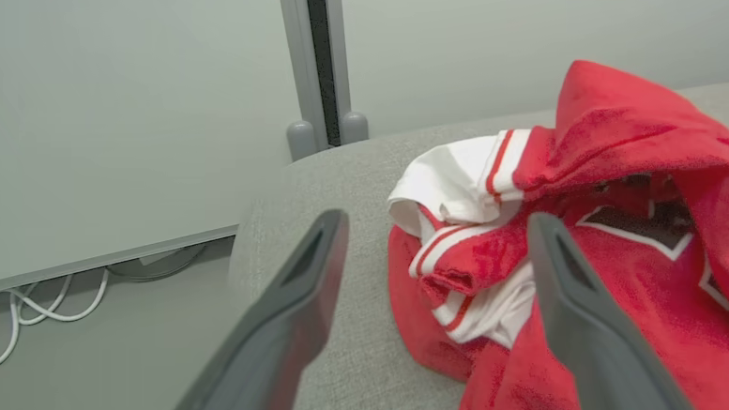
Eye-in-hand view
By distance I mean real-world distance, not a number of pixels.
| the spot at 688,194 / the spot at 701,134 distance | 2.1 centimeters. |
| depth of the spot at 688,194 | 14.0 centimeters. |
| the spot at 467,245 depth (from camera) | 18.3 centimeters. |
